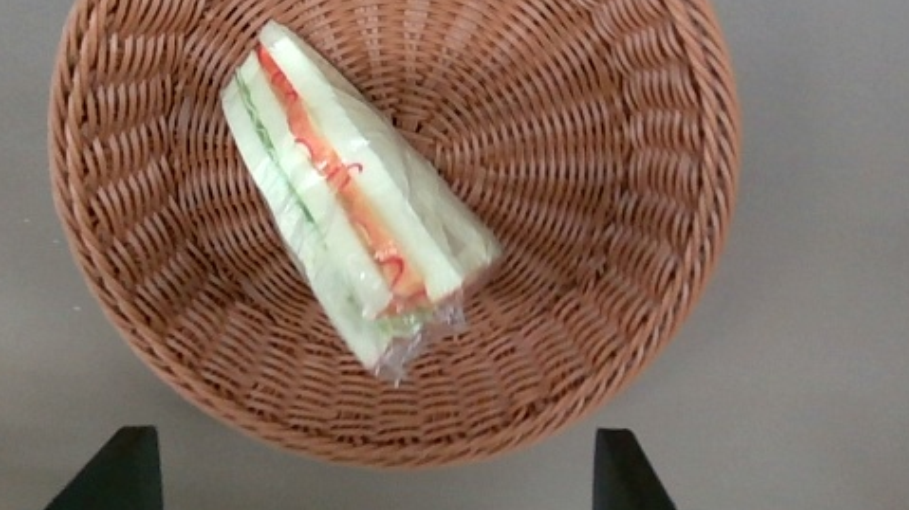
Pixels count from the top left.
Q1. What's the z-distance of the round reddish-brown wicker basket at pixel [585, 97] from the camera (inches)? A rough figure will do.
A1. 14

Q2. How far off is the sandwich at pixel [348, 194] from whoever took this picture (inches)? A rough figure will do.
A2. 11

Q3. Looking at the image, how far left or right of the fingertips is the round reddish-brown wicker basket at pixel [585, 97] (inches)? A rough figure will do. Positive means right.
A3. 3

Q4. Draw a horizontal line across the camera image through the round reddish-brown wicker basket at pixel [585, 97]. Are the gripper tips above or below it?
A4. below

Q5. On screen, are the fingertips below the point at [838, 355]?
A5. yes

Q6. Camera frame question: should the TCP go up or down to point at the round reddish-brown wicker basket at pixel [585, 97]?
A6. up

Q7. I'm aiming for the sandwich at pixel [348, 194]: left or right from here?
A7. left

